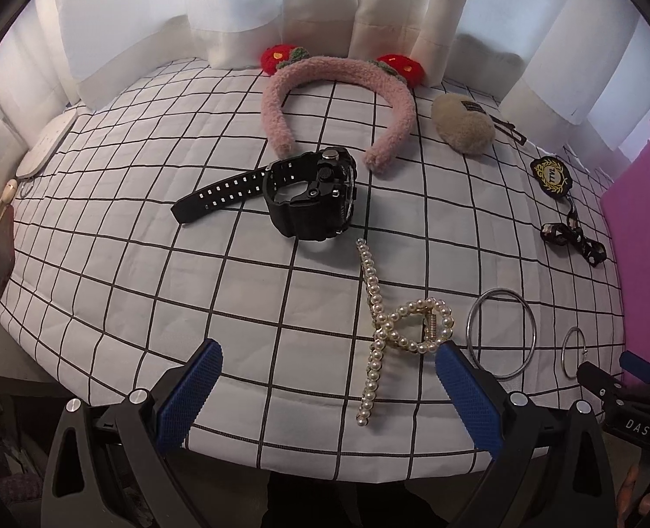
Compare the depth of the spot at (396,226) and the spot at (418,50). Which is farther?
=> the spot at (418,50)
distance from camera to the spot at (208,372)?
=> 0.094 m
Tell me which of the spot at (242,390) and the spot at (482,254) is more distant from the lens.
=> the spot at (482,254)
